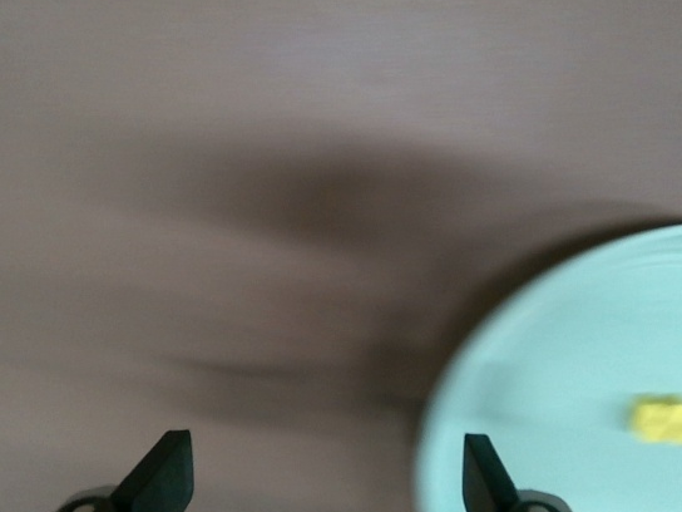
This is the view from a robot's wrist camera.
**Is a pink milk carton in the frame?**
no

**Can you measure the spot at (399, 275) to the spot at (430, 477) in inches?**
Around 3.2 inches, point to point.

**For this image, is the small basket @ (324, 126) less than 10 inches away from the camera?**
I can't tell, because I don't see any small basket.

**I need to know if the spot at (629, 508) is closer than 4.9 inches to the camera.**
no

